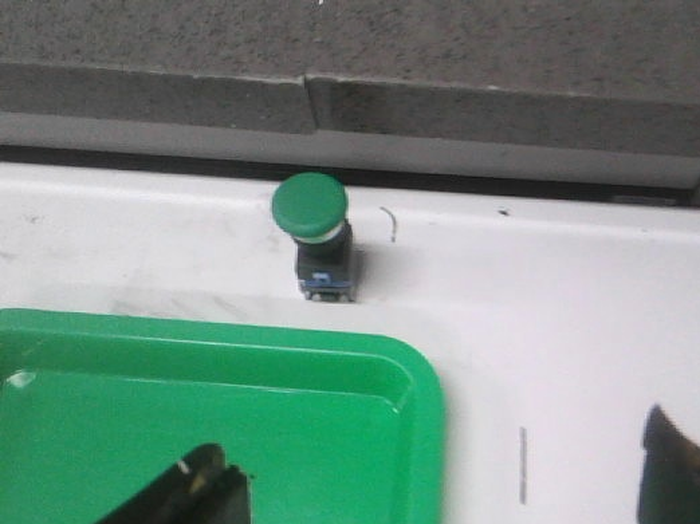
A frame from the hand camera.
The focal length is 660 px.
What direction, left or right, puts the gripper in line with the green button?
left
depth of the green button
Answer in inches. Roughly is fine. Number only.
13
